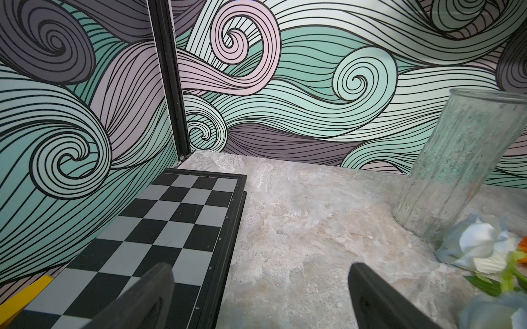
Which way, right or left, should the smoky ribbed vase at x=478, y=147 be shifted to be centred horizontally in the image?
left

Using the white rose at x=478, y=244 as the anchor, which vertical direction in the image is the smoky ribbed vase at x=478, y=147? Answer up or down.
up

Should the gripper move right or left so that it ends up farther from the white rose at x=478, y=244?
left

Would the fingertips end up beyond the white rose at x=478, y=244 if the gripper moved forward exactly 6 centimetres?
No.

